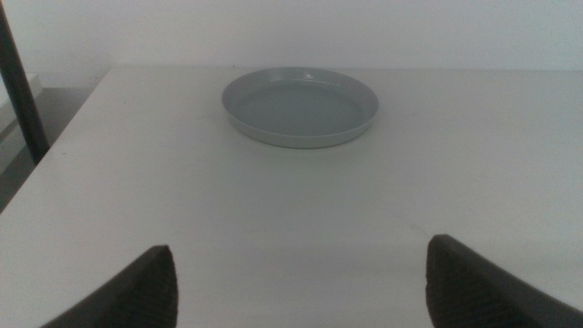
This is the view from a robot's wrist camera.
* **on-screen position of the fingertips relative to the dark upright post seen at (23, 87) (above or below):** Below.
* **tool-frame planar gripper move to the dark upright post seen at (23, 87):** 0.254 meters left; 0.002 meters up.
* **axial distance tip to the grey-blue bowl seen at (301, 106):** 0.417 meters.
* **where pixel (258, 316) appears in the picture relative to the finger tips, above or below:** Below.
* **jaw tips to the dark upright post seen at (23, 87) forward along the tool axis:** 0.286 meters.
